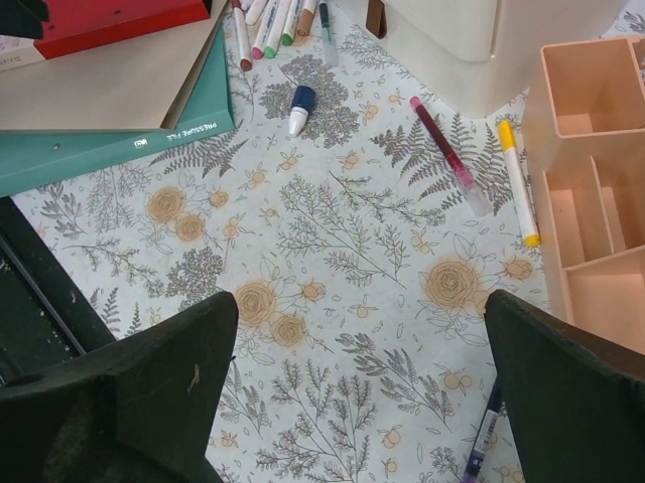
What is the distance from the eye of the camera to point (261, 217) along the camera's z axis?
42.0 cm

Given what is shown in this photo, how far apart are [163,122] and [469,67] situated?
29.6 cm

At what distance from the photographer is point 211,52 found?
51.1cm

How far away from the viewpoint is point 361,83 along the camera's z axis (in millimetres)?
454

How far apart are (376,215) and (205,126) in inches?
8.23

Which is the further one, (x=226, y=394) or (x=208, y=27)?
(x=208, y=27)

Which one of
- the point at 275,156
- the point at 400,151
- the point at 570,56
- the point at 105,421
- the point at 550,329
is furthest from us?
the point at 275,156

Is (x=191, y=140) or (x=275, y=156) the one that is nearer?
(x=275, y=156)

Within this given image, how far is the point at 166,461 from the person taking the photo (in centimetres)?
9.9

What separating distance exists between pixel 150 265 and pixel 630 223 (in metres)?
0.415

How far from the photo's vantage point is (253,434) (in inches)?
13.64

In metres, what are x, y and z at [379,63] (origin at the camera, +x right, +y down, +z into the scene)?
(0.061, -0.188, 0.458)

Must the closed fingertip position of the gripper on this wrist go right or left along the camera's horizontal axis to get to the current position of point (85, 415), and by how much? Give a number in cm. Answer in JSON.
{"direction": "left", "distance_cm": 5.1}

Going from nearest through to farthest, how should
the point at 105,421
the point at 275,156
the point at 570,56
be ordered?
1. the point at 105,421
2. the point at 570,56
3. the point at 275,156

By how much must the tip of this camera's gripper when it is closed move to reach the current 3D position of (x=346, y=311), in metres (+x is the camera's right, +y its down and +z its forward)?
(0.007, 0.039, 0.217)

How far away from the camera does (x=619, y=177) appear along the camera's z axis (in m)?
0.319

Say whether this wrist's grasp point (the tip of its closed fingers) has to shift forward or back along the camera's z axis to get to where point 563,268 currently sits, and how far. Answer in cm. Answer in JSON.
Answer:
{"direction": "forward", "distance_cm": 14.6}

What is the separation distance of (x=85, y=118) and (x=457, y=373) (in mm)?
451

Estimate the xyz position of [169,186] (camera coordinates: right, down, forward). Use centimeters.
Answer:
(-15.4, -5.6, 46.0)

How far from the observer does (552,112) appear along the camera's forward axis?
0.293 meters

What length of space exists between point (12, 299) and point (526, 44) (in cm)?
52.9

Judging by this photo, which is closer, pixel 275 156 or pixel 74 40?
pixel 275 156

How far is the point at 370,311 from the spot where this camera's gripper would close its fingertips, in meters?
0.217

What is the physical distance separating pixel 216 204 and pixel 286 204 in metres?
0.073

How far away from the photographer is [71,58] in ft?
1.818

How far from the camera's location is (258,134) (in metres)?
0.460

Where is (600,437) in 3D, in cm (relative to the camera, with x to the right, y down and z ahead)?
(5.0, 3.5, 7.3)
